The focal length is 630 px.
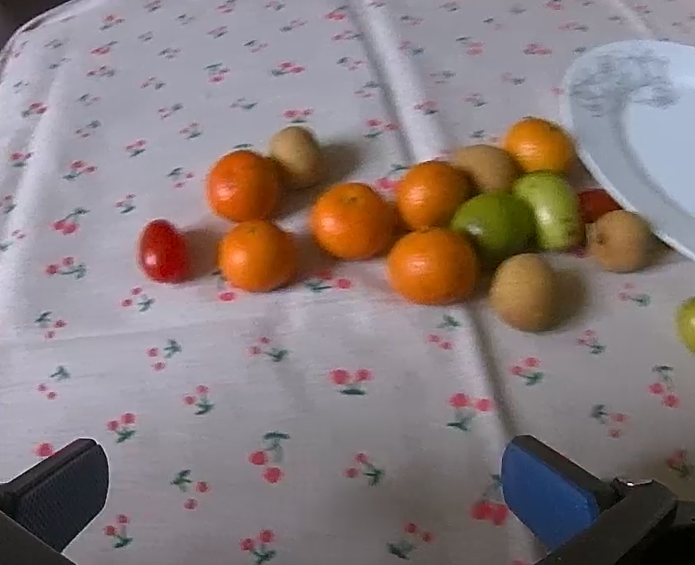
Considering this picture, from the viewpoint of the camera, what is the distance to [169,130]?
318 mm

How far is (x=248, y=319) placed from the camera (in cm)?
24.6

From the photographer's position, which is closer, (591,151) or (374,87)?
(591,151)

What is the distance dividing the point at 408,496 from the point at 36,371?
0.154 meters

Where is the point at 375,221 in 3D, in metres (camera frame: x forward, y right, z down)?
(0.252, 0.011, -0.024)

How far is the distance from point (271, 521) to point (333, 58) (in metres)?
0.264

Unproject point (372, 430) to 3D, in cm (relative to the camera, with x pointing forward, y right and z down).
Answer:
(21.8, 0.9, 5.2)

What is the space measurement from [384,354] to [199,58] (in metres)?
0.232

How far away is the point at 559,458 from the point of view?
12.3 centimetres

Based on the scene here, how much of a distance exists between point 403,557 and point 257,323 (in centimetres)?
10.7

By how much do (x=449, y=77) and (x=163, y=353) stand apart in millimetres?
222

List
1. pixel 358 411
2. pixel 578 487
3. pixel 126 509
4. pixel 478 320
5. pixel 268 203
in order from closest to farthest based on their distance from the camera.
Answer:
pixel 578 487, pixel 126 509, pixel 358 411, pixel 478 320, pixel 268 203

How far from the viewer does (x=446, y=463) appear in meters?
0.209

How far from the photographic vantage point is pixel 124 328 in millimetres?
243

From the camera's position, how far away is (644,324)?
24.0 cm

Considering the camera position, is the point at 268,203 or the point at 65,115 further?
the point at 65,115

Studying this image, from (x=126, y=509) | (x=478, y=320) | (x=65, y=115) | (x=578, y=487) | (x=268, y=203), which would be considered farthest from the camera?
(x=65, y=115)

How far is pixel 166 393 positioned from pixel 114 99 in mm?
198

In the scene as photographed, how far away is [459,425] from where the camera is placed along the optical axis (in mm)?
217

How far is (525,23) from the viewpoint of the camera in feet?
1.244

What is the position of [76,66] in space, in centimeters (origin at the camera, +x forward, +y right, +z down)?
(35.9, -17.3, -14.1)

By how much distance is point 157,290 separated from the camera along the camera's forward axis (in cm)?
25.5
